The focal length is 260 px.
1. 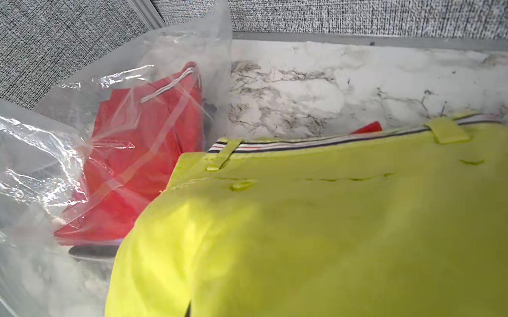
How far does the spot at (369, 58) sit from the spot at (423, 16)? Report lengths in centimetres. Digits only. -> 7.5
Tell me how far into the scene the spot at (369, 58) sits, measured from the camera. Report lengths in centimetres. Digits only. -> 42.0
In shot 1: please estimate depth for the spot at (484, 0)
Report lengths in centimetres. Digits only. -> 31.9
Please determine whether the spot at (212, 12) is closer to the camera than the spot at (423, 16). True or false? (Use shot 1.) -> false
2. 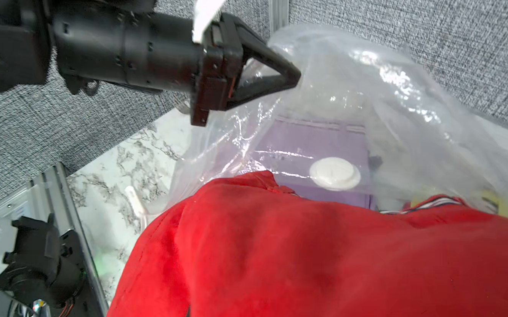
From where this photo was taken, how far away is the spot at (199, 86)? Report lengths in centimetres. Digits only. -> 19.4
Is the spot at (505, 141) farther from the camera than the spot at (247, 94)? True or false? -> true
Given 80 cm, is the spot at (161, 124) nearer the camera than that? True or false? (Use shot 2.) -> true
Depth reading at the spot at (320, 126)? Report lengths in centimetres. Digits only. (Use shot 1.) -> 39.1
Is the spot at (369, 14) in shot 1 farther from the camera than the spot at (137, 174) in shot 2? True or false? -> false
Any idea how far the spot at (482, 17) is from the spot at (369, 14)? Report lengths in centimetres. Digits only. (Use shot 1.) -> 12.1
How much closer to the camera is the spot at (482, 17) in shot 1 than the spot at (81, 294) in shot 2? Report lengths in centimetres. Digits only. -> 5.7
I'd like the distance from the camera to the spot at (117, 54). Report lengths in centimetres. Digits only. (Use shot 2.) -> 17.6
